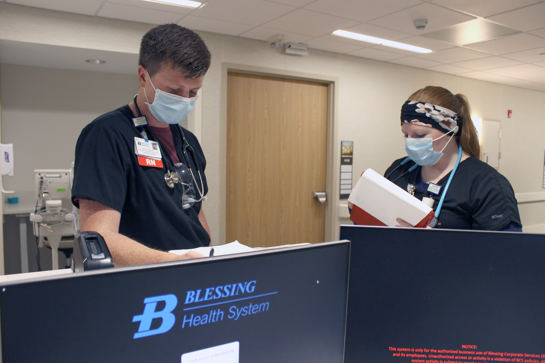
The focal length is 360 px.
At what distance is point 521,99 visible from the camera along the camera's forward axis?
6.30 metres

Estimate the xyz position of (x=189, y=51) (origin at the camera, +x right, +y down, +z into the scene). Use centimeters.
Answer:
(-27, -43, 117)

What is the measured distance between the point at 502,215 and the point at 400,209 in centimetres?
45

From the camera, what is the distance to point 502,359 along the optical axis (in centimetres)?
71

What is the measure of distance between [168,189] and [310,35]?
9.19 feet

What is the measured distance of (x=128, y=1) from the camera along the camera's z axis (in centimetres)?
269

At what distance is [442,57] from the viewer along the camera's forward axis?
4336mm

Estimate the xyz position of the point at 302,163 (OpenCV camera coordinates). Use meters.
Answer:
(0.35, -0.21, 4.15)

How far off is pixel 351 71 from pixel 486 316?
3.99 m

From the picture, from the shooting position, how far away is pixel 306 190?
4195 mm

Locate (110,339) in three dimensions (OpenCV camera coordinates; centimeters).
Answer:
(-20, 19, 43)

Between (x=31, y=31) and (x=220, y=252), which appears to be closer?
(x=220, y=252)

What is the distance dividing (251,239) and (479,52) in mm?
3362

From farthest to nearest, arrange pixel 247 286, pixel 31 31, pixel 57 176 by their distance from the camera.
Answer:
1. pixel 57 176
2. pixel 31 31
3. pixel 247 286

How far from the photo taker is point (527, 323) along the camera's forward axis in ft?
2.30

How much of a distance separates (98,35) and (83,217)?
8.34 ft

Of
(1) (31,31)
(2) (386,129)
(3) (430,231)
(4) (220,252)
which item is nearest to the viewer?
(3) (430,231)

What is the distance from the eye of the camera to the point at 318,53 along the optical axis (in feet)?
13.4

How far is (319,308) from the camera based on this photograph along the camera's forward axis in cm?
60

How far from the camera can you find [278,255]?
0.54 metres

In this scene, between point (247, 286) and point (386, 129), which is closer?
point (247, 286)

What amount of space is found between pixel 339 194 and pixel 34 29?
3.34m
